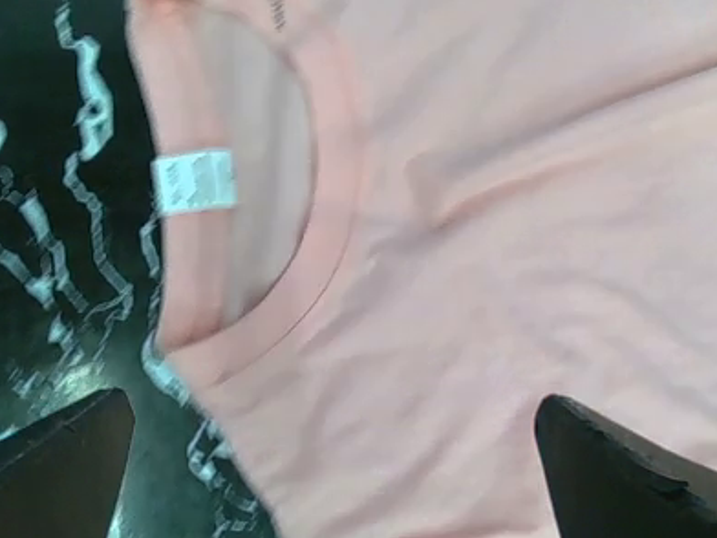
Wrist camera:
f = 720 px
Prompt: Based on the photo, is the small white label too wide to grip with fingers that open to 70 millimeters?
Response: no

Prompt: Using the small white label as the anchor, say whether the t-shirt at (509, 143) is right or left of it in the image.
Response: right

